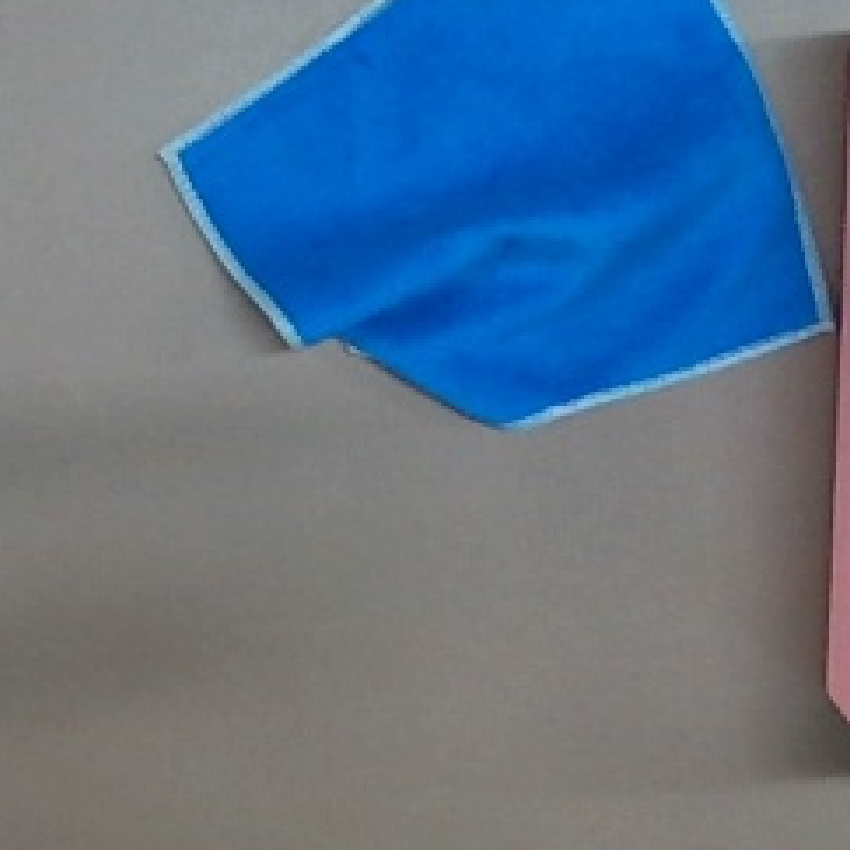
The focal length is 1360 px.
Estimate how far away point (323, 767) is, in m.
0.640
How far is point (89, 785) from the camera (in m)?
0.646
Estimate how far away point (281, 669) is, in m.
0.632
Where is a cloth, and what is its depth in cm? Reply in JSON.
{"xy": [526, 211], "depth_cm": 58.3}
